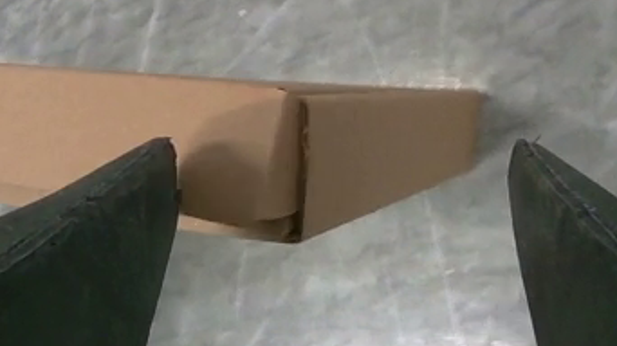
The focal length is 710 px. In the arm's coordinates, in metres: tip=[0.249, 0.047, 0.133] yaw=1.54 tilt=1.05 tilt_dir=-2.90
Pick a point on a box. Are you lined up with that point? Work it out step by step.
Box: at (284, 163)
Going straight down, the gripper lands at: (505, 156)
Offset right in the picture ≈ -0.009 m
Offset up in the picture ≈ -0.001 m
Picture right, in the arm's axes = (cos(yaw), sin(yaw)) = (cos(1.54), sin(1.54)) = (0.031, 1.000)
Picture up, in the arm's axes = (-sin(yaw), cos(yaw)) = (-1.000, 0.031)
Move = offset right × picture right + offset up × picture up = -0.009 × (0.031, 1.000) + (-0.001) × (-1.000, 0.031) = (0.001, -0.009) m
Target = tip + move = (0.249, 0.047) + (0.001, -0.009) = (0.250, 0.038) m
Distance to move = √(0.001² + (-0.009)²) = 0.009 m
Lined up (within 0.02 m)? 0.009 < 0.02, so yes
